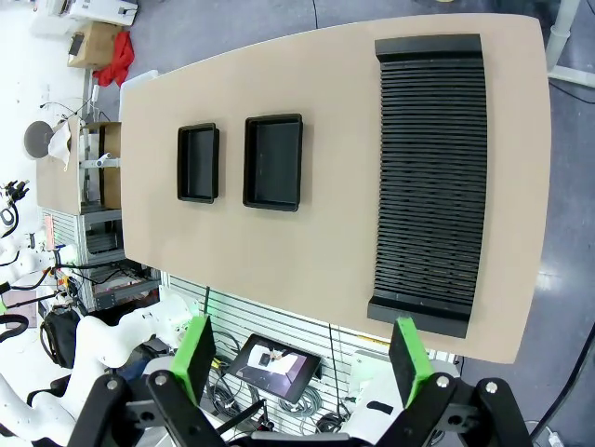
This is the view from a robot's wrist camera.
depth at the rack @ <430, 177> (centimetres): 50
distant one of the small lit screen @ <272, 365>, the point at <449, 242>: small lit screen @ <272, 365>
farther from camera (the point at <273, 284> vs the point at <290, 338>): point at <290, 338>
